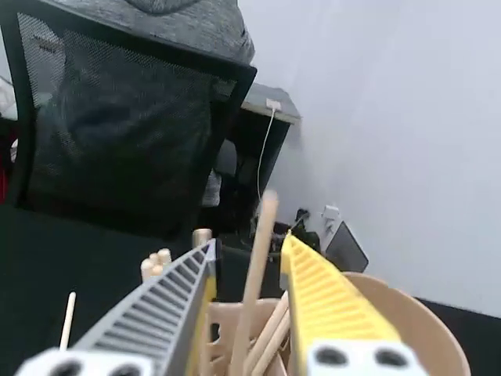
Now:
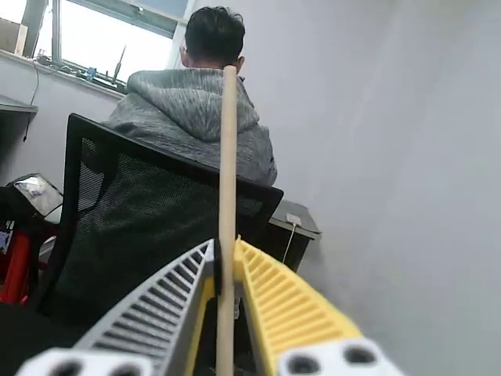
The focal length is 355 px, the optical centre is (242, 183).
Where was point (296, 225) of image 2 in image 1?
[275, 111]
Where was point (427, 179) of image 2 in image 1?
[411, 51]
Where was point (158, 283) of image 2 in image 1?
on the gripper
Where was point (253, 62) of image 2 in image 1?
out of view
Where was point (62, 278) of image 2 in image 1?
[32, 175]
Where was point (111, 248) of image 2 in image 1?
[77, 140]
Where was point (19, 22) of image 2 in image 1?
out of view
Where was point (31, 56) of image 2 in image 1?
out of view
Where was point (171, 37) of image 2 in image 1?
out of view
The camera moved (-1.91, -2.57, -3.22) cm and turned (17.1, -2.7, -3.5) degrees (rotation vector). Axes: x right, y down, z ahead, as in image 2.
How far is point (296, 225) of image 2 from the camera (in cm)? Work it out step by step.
In image 1: (275, 111)
Lens distortion: small
Without the rotation = (275, 111) rotated by (-17.1, 2.7, 3.5) degrees = (293, 221)
Disparity in y = 221 - 225 = -4 px, too small to triangulate
Depth ≈ 151.8 cm
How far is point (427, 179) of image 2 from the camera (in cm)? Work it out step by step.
In image 1: (411, 51)
Lens distortion: small
Without the rotation = (411, 51) rotated by (-17.1, 2.7, 3.5) degrees = (426, 171)
Disparity in y = 171 - 179 = -8 px, too small to triangulate
Depth ≈ 130.5 cm
